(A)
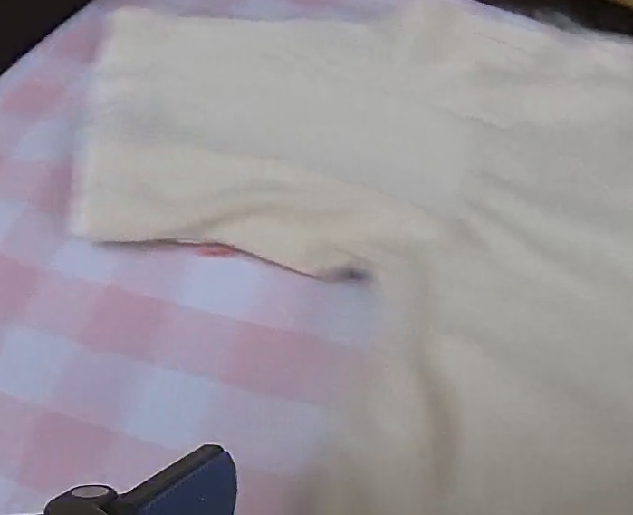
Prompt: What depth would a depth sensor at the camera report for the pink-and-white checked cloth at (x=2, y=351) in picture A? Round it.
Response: 8 inches

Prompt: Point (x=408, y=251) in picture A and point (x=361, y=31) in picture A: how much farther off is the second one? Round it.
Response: 5 inches

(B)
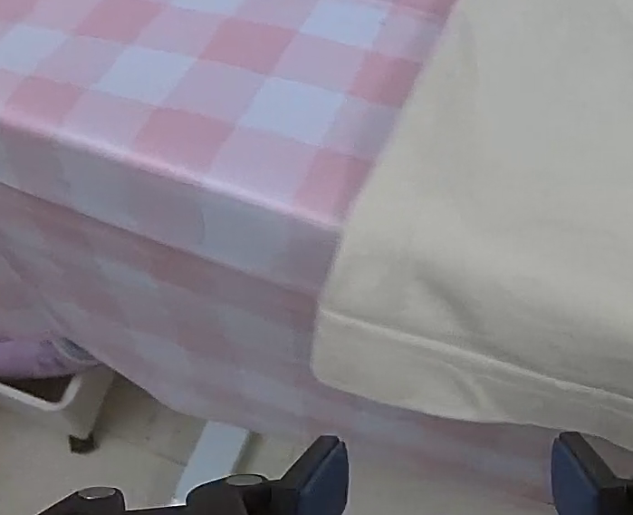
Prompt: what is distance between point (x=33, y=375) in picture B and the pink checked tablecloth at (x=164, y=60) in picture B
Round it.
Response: 26 inches

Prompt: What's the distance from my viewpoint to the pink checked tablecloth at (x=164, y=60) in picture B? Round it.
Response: 8 inches

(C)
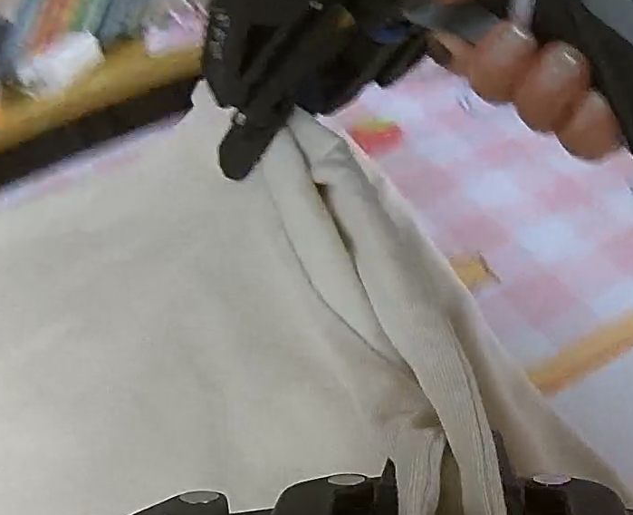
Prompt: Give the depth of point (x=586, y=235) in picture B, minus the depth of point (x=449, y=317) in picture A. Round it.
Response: -2 inches

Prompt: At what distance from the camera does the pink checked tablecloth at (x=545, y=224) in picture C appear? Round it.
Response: 12 inches

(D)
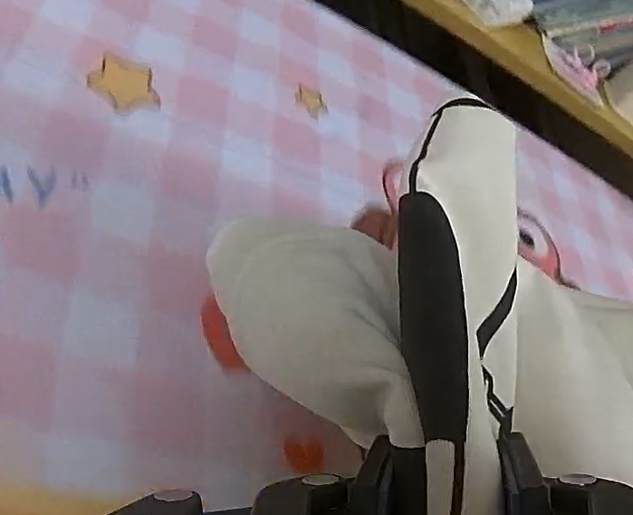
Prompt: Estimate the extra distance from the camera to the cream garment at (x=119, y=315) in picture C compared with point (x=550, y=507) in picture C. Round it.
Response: 8 inches

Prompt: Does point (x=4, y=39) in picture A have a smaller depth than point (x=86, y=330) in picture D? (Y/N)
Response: N

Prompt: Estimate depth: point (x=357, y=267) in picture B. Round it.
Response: 7 inches

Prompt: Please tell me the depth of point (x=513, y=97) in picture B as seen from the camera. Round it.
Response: 8 inches

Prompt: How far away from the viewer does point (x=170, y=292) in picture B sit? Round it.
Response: 9 inches

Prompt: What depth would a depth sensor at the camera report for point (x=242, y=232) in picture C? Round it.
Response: 12 inches

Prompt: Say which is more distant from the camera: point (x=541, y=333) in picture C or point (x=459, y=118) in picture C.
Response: point (x=459, y=118) in picture C

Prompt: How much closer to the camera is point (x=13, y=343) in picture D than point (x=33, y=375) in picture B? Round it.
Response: 22 inches

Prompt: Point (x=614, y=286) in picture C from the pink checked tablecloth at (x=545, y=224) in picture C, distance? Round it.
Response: 2 inches

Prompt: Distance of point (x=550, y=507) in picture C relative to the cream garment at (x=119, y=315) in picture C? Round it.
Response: 9 inches

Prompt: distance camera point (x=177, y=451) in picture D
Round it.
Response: 8 inches

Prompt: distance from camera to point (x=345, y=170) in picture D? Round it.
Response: 13 inches

